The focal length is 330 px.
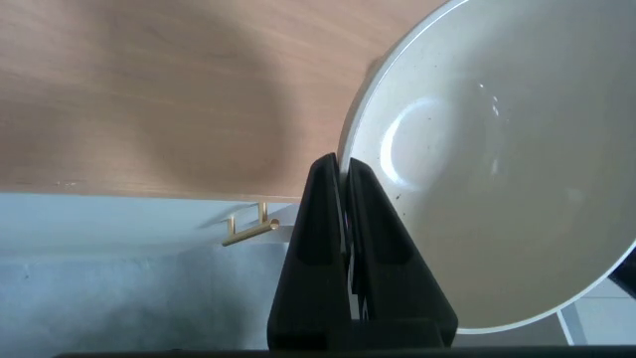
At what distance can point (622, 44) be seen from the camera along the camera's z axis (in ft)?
0.406

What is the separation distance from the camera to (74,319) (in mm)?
744

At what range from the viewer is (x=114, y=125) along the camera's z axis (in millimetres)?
180

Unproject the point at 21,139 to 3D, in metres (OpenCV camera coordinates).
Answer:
(-0.141, -0.020, 0.153)

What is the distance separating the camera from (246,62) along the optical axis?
254mm

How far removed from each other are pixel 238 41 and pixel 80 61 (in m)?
0.113

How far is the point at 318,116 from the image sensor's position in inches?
11.16

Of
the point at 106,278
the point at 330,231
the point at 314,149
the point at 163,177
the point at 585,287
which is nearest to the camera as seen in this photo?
the point at 330,231

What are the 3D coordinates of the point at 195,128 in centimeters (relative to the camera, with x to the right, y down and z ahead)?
(-7.9, -3.5, 21.0)

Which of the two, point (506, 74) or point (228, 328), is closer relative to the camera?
point (506, 74)

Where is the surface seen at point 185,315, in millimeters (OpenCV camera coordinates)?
(-360, 366, 882)

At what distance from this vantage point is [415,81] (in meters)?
0.136

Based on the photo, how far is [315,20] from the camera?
1.071 feet

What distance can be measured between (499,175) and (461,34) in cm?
7.8

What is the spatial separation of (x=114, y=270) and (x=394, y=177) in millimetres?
876

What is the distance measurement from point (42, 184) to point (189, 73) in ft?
0.363

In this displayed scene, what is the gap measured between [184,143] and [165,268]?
0.792 m

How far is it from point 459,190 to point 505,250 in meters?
0.036

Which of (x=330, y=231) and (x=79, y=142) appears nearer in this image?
(x=330, y=231)

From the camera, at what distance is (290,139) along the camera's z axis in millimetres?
256

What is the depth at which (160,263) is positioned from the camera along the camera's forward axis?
87.1 cm

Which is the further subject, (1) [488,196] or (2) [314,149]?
(2) [314,149]

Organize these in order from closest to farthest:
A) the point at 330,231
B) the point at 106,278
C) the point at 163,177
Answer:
the point at 330,231
the point at 163,177
the point at 106,278
